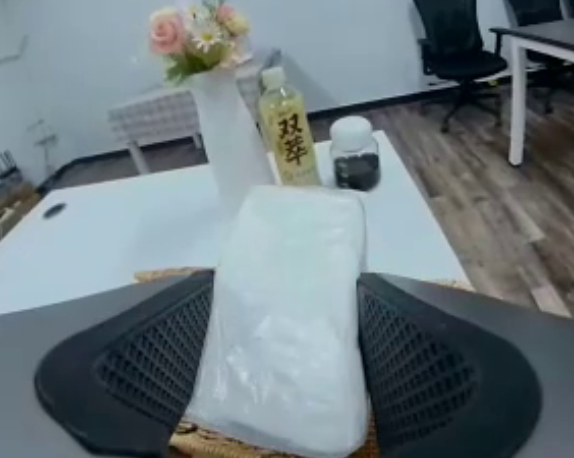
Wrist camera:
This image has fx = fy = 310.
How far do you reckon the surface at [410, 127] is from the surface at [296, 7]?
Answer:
127 centimetres
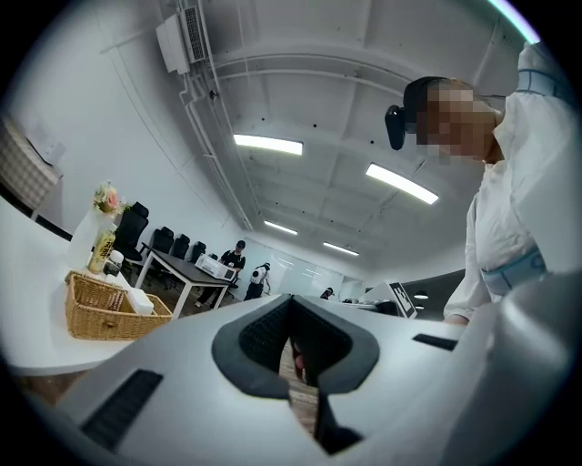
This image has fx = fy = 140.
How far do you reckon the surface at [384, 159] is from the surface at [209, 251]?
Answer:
511 centimetres
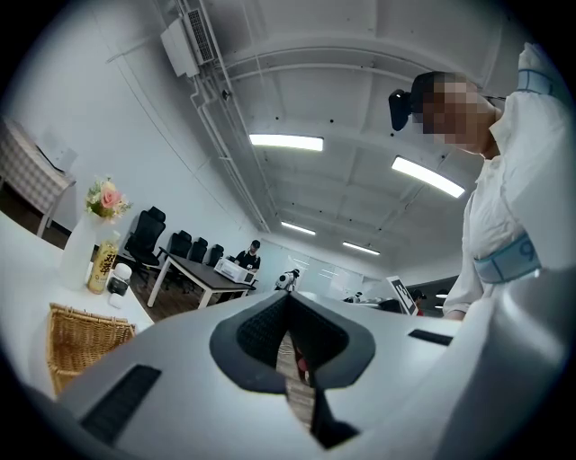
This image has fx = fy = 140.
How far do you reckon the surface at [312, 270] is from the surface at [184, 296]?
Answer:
400 centimetres
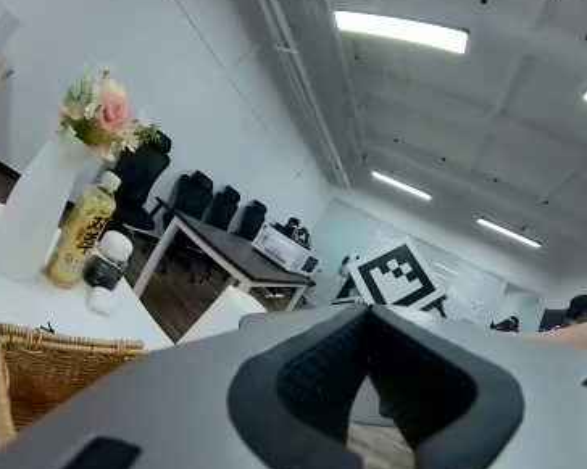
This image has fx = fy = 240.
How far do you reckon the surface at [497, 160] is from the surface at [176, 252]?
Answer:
481 centimetres
